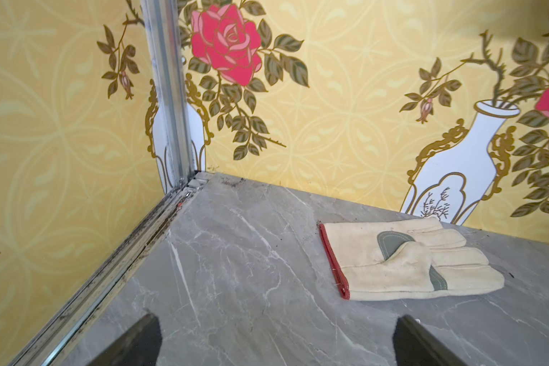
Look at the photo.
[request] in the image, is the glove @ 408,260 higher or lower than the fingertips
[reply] higher
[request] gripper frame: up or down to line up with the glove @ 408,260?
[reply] down
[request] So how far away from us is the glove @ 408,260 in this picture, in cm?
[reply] 35.2
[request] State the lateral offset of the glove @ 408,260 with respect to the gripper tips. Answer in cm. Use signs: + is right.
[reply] 19.7
